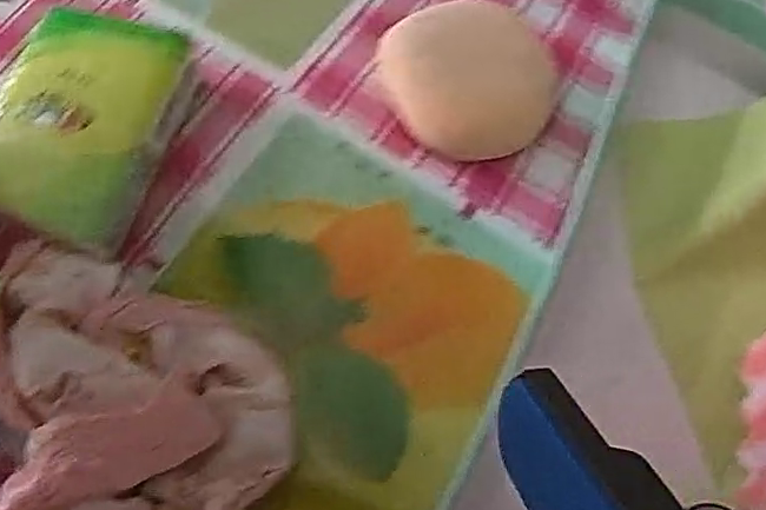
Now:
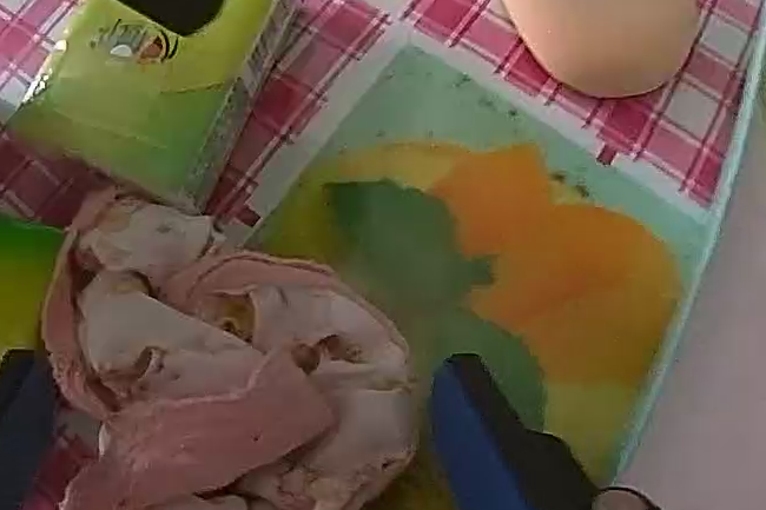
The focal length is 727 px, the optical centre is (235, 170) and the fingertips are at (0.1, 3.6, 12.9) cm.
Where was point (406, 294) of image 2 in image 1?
[287, 330]
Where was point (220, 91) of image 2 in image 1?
[130, 155]
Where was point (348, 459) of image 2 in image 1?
[234, 467]
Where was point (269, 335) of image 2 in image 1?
[166, 363]
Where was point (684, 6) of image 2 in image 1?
[544, 78]
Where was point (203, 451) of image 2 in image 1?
[112, 459]
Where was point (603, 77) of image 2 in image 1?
[467, 142]
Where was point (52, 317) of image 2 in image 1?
out of view
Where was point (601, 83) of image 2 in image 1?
[465, 147]
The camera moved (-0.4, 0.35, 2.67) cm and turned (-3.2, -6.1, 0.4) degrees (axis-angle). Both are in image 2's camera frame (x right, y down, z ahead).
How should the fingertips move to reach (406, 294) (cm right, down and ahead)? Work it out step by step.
Same point in image 1: (287, 330)
Lens distortion: too large to triangulate
Depth: about 14.6 cm
Right of the camera = (x - centre x) * depth / focal length = (406 - 235) * 14.6 / 727 = 3.4 cm
Down from the camera = (y - centre y) * depth / focal length = (294 - 170) * 14.6 / 727 = 2.5 cm
From the fingertips = (right, down, depth) - fingertips = (3.4, 2.5, 14.6) - (0.1, 3.6, 12.9) = (3.3, -1.1, 1.7) cm
Would closing now pinch that exact spot? no
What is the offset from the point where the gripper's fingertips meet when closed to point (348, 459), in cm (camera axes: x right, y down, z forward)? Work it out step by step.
Same point in image 1: (234, 467)
Lens distortion: noticeable, but triangulation still works here
With the camera's turn undone = (234, 467) rotated by (3.2, 6.1, -0.4) degrees = (313, 422)
Disparity in y = 422 - 459 = -37 px
Pixels from centre = 422 - 170 = 252 px
Depth = (focal length * move down - pixels from centre * move ahead) / disparity = (727 * 0.35 - 252 * 2.67) / (-37) = (254.45 - 672.84) / (-37) = -418.39 / (-37) = 11.3 cm
Right of the camera: about 1.9 cm
Down from the camera: about 4.8 cm
From the fingertips = (right, down, depth) - fingertips = (1.9, 4.8, 11.3) - (0.1, 3.6, 12.9) = (1.8, 1.2, -1.6) cm
Would closing now pinch that exact spot? yes
